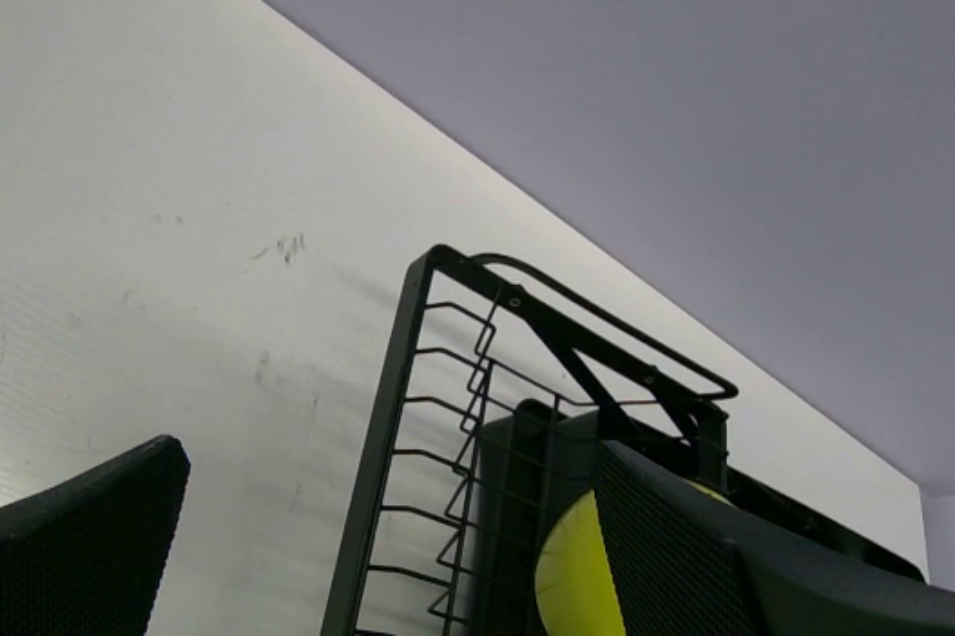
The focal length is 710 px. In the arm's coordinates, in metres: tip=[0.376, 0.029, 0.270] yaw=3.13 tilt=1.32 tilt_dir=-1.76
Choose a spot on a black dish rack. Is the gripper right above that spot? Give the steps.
Black dish rack: pixel (466, 354)
Where the gripper would land: (109, 565)
Gap right in the image ~ 0.219 m
Gap up in the image ~ 0.166 m
Image right, in the arm's axes = (cos(yaw), sin(yaw)) = (cos(3.13), sin(3.13)) = (-1.000, 0.012)
Image up, in the arm's axes = (-sin(yaw), cos(yaw)) = (-0.012, -1.000)
Move = gap right * image right + gap up * image up = 0.219 * (-1.000, 0.012) + 0.166 * (-0.012, -1.000) = (-0.221, -0.163) m
Target = tip + move = (0.376, 0.029) + (-0.221, -0.163) = (0.155, -0.134) m
Length of the move = sqrt((-0.221)**2 + (-0.163)**2) = 0.275 m
Lined up (within 0.02 m)? 0.275 >= 0.02, so no
